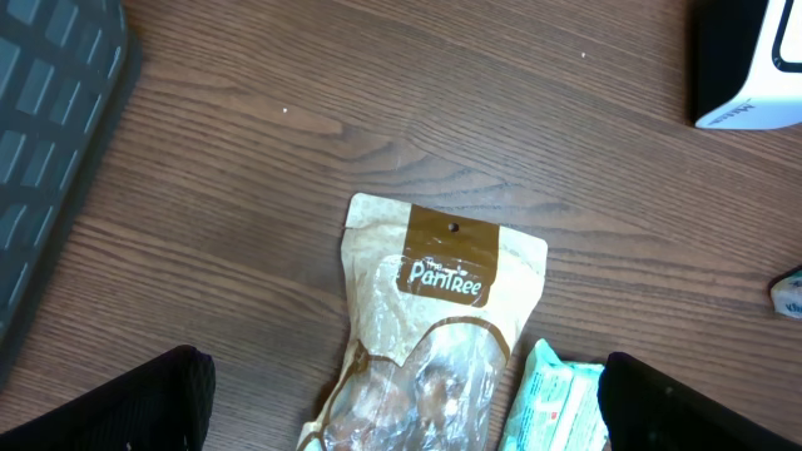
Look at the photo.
| gripper advance to level with the white barcode scanner | 9.4 inches |
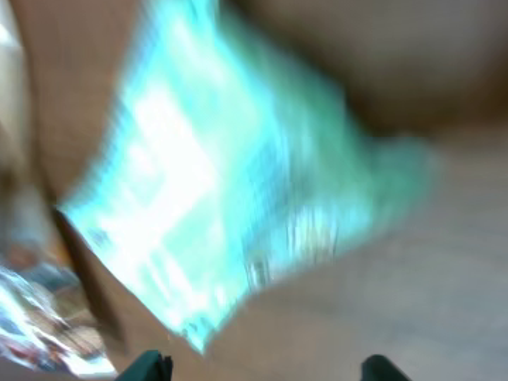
| gripper advance to level with the pale green packet | 1.5 inches |
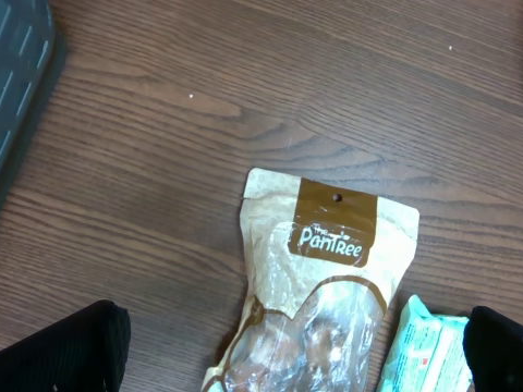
| gripper advance to level with the teal packet at (426,368) | 4.9 inches |
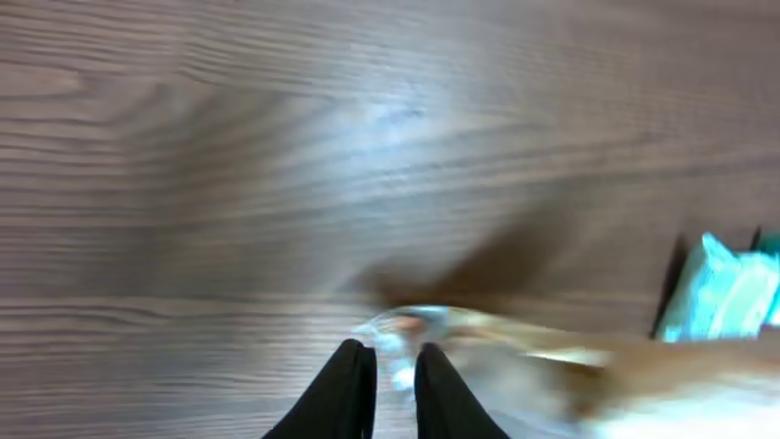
| gripper advance to level with the pale green packet at (729,281) | 6.6 inches |
